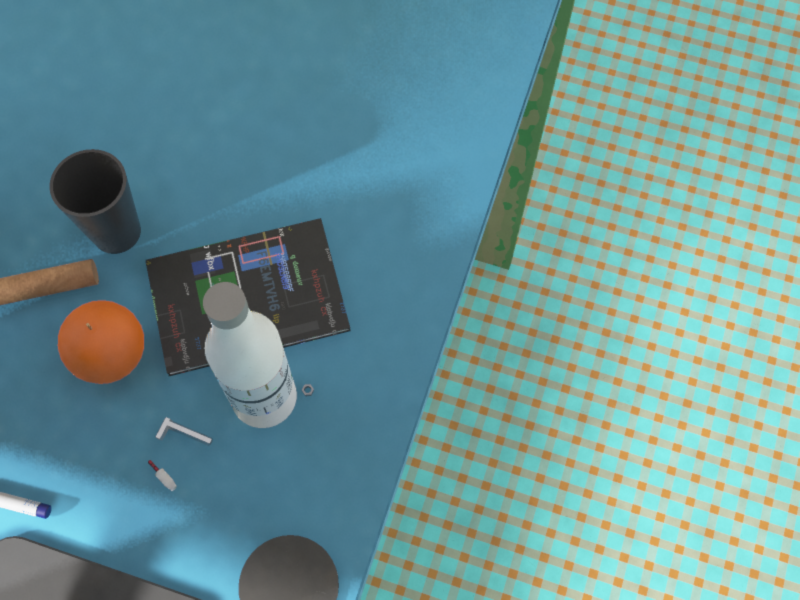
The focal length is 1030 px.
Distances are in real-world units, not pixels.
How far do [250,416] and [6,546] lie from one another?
0.235 meters

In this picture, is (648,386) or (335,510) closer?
(335,510)

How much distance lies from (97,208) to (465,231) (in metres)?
0.358

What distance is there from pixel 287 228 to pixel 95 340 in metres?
0.215

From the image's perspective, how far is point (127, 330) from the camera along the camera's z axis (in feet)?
2.988

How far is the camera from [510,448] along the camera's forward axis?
180.5 cm

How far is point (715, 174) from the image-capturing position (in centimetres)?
201.0

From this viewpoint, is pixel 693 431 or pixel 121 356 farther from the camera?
pixel 693 431

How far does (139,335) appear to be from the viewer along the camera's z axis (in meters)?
0.924

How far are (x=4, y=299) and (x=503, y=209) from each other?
948 millimetres

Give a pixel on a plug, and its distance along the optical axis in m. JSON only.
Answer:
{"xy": [163, 477], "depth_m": 0.911}

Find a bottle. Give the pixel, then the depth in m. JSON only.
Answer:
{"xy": [247, 358], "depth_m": 0.790}

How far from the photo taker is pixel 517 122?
105.9cm

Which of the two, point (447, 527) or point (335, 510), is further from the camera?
point (447, 527)

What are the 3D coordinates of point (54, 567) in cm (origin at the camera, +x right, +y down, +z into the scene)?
(-29.4, 22.8, 88.0)

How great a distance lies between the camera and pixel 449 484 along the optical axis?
1.781m

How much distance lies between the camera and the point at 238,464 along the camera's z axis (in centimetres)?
92.4

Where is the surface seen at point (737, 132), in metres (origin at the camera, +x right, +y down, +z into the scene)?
(0.668, -0.332, 2.046)

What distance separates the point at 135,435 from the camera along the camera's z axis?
3.064 feet
